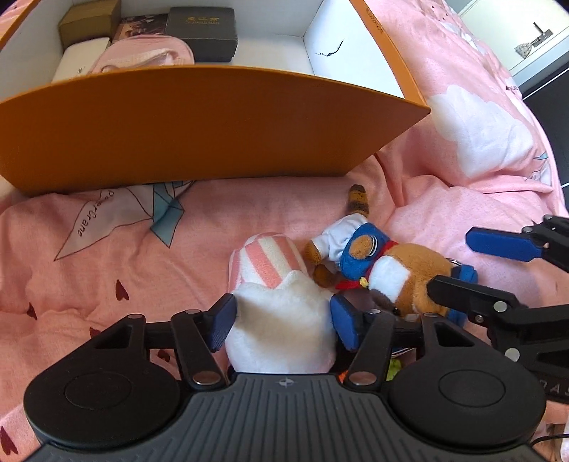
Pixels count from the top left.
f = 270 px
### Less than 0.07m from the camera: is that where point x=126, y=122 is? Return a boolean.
False

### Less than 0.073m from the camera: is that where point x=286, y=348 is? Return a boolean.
False

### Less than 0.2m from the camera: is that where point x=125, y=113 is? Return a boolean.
True

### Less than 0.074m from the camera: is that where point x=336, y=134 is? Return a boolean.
False

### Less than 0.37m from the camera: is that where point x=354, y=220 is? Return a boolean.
True

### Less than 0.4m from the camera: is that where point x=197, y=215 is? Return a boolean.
True

